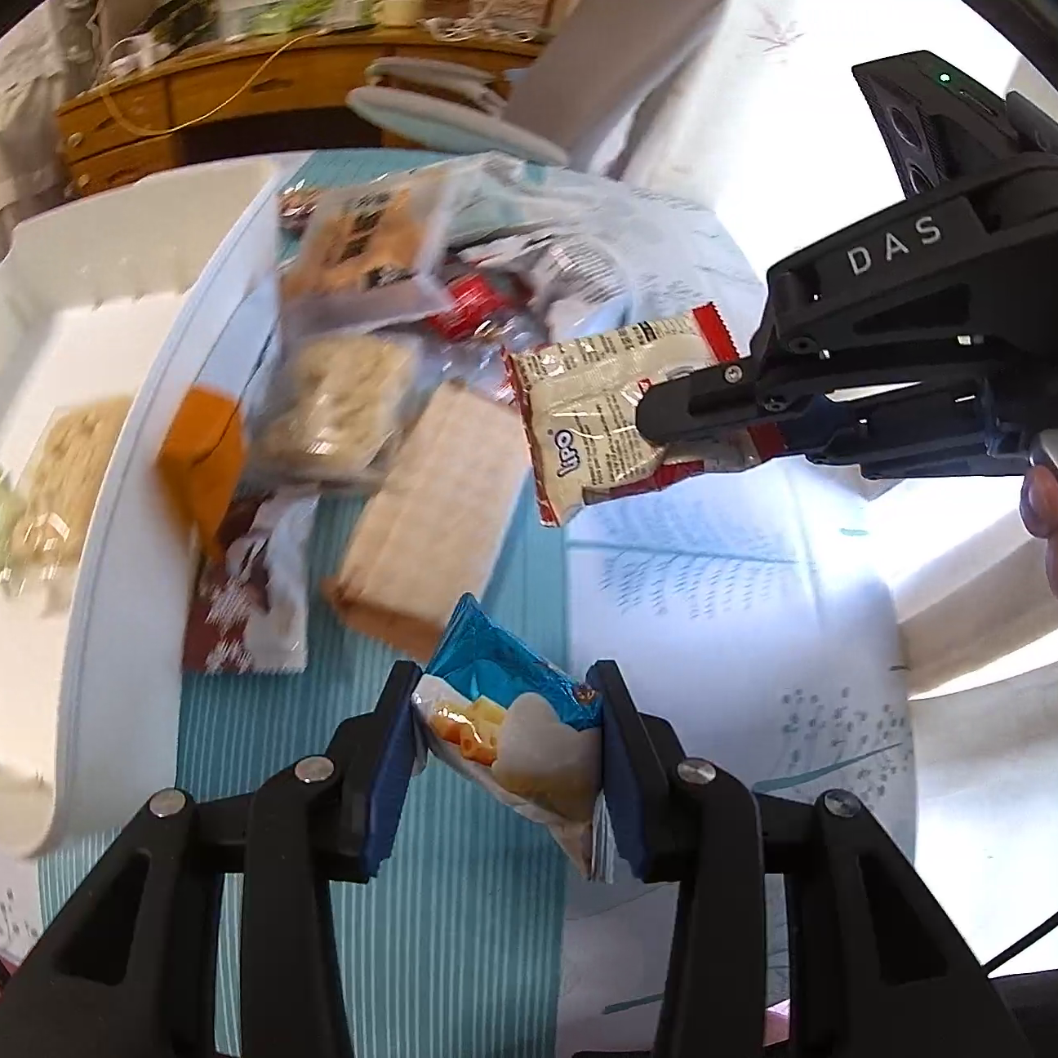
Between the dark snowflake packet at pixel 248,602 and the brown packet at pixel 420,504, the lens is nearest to the dark snowflake packet.
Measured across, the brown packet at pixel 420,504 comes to 2.2 inches.
